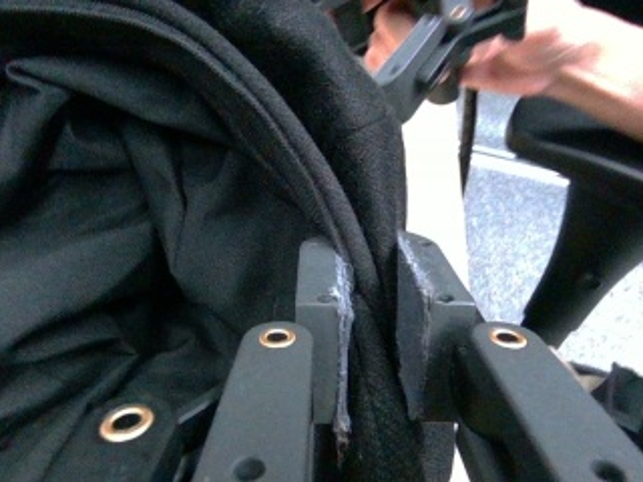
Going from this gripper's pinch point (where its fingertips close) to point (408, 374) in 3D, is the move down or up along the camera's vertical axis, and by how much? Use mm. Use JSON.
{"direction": "down", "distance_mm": 19}

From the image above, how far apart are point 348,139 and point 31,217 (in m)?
0.140

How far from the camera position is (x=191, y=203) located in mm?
161

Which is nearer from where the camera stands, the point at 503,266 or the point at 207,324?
the point at 207,324

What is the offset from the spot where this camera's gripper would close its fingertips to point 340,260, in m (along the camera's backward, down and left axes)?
(0.020, -0.003, 0.007)

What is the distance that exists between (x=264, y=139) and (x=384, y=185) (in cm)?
3.0

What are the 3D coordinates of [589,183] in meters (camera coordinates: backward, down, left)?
(-0.307, -0.041, -0.192)

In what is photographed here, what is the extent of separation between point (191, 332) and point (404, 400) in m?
0.124

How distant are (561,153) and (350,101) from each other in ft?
0.871

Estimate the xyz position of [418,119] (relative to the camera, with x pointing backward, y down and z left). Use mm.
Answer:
(-385, -108, -87)

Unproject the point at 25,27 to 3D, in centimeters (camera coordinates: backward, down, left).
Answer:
(-11.7, -5.7, 7.9)

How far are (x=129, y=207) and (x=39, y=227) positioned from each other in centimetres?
3.4

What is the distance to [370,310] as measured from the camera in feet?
0.307

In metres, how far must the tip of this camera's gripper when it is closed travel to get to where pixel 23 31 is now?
0.113

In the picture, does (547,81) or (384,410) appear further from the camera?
(547,81)

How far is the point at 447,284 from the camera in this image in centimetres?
8.0

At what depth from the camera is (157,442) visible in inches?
2.03

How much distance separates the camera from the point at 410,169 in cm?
34.6

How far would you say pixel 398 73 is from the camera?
0.511 feet

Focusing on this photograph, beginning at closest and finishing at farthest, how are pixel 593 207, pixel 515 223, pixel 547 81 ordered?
pixel 547 81 < pixel 593 207 < pixel 515 223

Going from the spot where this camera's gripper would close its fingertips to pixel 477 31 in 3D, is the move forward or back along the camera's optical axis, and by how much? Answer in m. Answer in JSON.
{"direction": "forward", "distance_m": 0.061}

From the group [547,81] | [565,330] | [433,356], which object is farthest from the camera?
[565,330]

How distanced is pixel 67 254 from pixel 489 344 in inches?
6.24

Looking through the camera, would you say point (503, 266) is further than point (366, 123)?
Yes

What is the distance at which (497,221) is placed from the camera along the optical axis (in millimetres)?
1173

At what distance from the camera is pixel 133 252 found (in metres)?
0.175

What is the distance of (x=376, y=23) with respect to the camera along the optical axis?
8.57 inches
